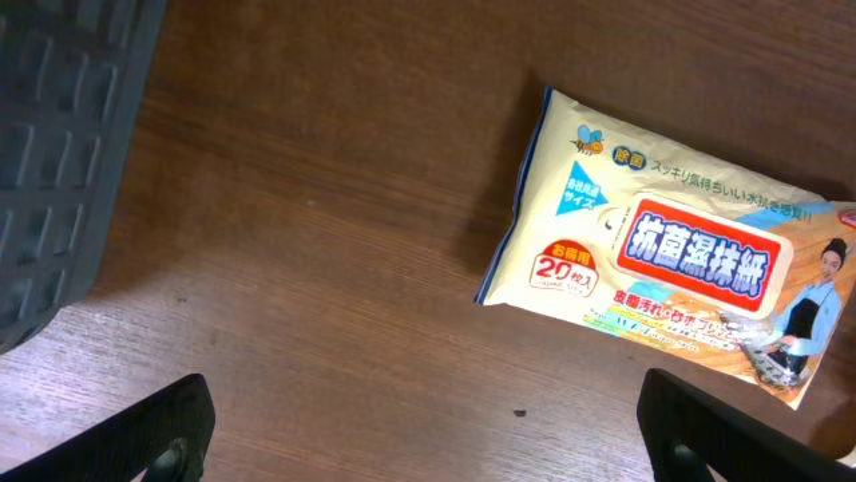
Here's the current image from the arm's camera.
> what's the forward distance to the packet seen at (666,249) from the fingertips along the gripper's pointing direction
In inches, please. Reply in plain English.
To be level with the packet seen at (666,249), the gripper must still advance 6.2 in.
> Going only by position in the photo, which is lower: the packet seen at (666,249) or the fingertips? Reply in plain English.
In the photo, the fingertips appear lower than the packet seen at (666,249).
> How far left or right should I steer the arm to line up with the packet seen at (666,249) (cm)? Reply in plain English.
The lateral move that lines the hand up with the packet seen at (666,249) is 14.1 cm to the right.
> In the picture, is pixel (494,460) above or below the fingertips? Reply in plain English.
In the picture, pixel (494,460) is below the fingertips.
